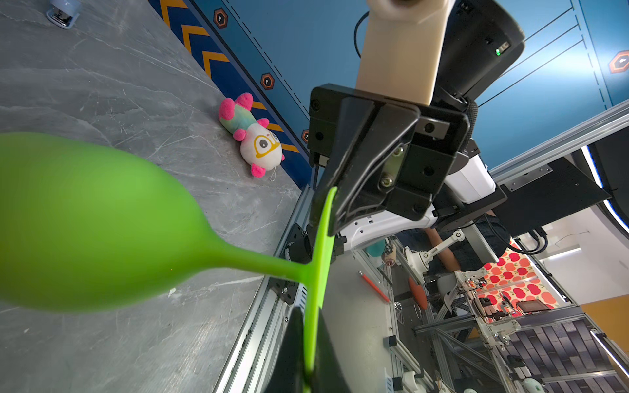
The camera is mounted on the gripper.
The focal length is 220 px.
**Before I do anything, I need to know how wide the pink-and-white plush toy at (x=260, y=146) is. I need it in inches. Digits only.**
3.9

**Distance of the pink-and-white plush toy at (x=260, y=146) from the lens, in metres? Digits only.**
0.544

